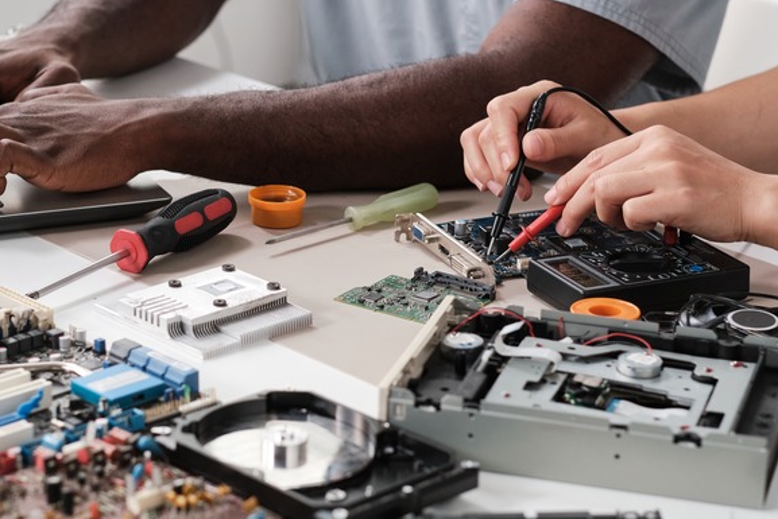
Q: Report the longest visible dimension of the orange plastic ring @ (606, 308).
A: 0.05 metres end to end.
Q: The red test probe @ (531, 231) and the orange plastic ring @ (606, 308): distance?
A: About 0.11 metres, straight-line.
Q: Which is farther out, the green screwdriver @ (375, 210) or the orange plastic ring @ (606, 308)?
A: That's the green screwdriver.
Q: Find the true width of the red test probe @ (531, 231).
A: Just about 0.01 metres.
